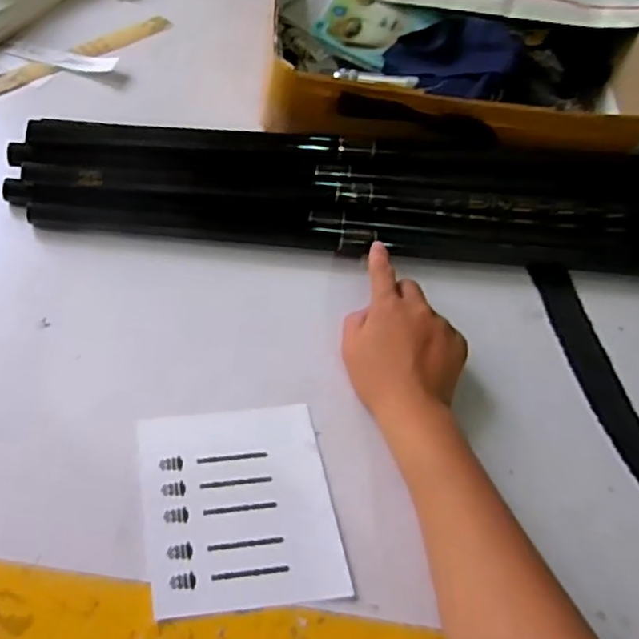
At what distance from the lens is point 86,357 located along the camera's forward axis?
0.445 m

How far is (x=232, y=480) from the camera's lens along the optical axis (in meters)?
0.430

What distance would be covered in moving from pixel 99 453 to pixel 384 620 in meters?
0.215

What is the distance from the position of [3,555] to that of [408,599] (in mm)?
264

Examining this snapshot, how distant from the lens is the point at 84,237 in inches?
20.21

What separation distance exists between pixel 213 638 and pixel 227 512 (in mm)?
76

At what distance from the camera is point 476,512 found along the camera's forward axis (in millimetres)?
394

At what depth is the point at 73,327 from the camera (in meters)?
0.458

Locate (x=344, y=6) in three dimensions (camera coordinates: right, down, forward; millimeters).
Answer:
(22, -340, 660)

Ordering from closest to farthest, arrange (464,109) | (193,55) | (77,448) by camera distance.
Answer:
1. (77,448)
2. (464,109)
3. (193,55)

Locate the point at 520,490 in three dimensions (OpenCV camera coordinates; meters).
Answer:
(0.135, 0.119, 0.474)

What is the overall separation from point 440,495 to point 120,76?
1.643 ft

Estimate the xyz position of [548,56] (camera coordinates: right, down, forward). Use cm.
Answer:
(23.4, -28.3, 69.9)

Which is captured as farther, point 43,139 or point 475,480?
point 43,139

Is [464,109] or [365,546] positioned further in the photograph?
[464,109]

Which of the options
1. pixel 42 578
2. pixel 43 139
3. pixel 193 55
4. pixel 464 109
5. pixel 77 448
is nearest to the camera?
pixel 42 578

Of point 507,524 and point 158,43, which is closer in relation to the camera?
point 507,524

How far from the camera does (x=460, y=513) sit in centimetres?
39.5

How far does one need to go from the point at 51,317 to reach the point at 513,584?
362mm

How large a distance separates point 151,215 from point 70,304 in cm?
11.6

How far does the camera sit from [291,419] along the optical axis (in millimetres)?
462

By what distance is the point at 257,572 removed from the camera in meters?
0.402

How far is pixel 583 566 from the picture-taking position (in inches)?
17.88
